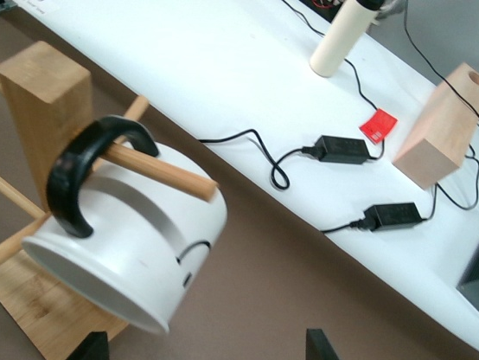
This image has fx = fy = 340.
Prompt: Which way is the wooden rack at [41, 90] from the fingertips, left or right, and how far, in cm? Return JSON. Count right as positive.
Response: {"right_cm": -6.8}

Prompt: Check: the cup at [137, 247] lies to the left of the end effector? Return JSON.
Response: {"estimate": true}

